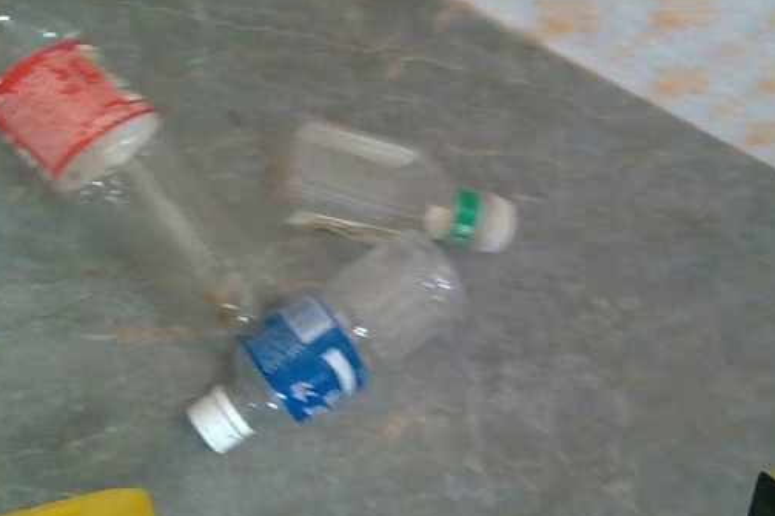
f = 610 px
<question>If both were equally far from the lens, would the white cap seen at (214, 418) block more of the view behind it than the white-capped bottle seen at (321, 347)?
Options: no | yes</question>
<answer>no</answer>
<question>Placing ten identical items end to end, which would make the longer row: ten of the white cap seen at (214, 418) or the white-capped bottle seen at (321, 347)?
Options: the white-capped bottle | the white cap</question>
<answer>the white-capped bottle</answer>
